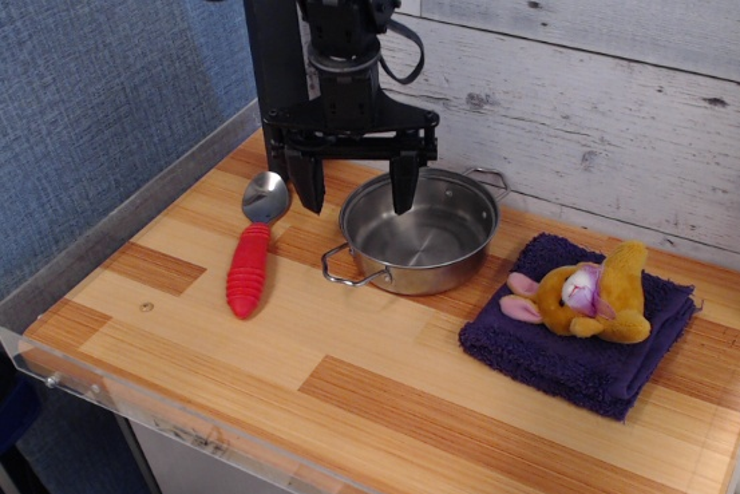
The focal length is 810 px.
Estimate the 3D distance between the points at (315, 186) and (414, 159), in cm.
6.7
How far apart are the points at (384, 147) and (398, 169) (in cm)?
1.5
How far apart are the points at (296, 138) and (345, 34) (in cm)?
8.3
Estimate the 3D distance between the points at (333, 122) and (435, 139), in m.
0.063
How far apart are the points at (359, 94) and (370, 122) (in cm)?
2.0
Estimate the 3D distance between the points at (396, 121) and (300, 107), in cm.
5.8
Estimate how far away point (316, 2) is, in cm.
40.6
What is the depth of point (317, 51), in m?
0.430
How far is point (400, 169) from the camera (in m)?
0.485
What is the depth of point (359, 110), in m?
0.456
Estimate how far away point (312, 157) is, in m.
0.485
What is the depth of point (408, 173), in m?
0.487
